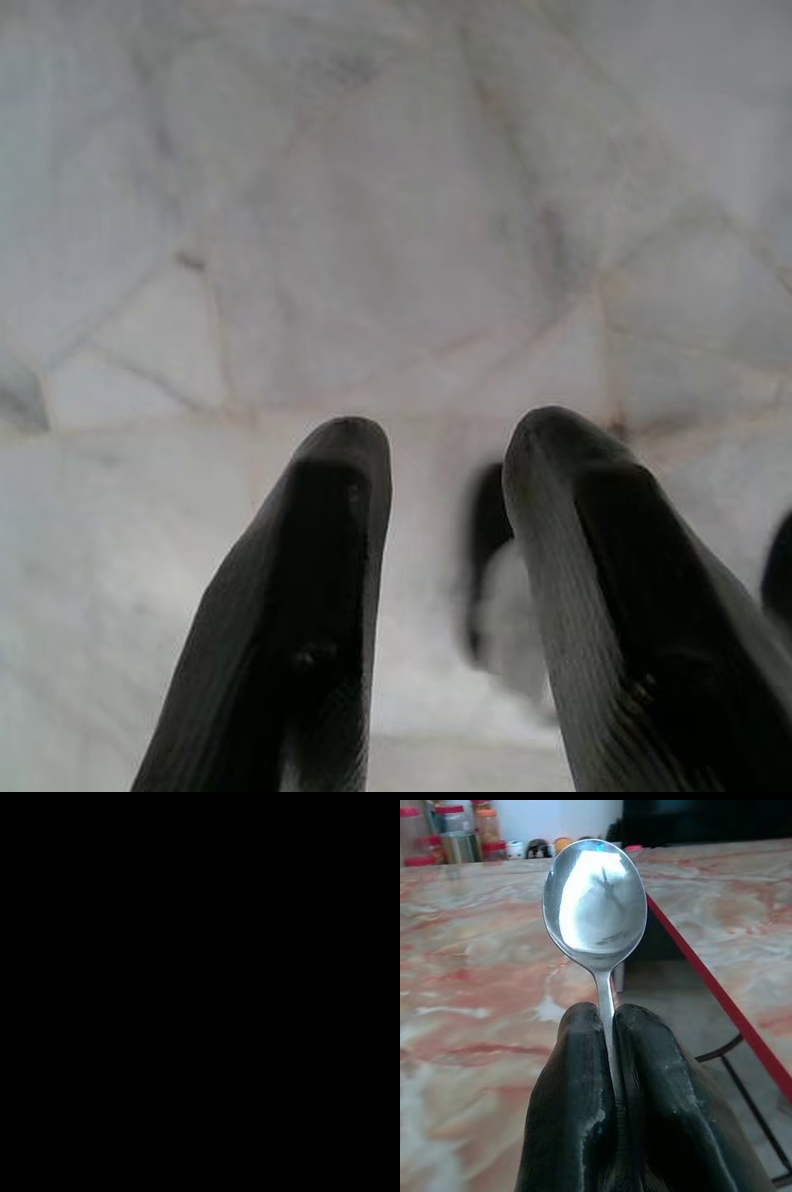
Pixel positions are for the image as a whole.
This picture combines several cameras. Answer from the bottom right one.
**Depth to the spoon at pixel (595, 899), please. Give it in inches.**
4.9 in

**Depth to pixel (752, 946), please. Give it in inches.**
13.7 in

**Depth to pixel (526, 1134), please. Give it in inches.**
2.4 in

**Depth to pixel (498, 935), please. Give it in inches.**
15.8 in

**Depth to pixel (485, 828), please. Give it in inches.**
40.1 in

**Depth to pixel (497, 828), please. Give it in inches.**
40.9 in

